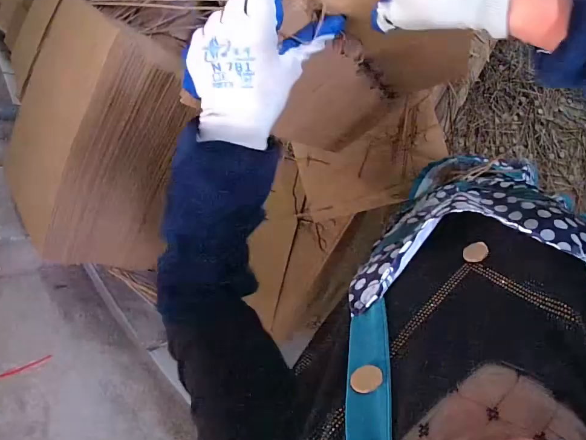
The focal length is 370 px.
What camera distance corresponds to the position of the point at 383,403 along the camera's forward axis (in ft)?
0.646

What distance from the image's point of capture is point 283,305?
0.753 metres

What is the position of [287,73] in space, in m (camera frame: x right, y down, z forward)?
(-0.006, -0.117, 0.282)

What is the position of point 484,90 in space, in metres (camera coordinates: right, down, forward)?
(0.643, -0.437, 1.082)

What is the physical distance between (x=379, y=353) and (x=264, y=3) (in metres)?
0.264

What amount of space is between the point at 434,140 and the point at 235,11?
16.98 inches

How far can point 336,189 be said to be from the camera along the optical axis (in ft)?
2.151

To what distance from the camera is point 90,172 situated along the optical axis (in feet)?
2.207

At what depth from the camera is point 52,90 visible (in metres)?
0.570

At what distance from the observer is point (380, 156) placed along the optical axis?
0.606 meters

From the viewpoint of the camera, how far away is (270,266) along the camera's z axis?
755mm

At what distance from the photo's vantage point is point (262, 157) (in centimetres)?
32.2

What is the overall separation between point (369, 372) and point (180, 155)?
0.227 metres

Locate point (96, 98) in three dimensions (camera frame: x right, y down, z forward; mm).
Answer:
(-357, -213, 575)

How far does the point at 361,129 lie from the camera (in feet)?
1.883
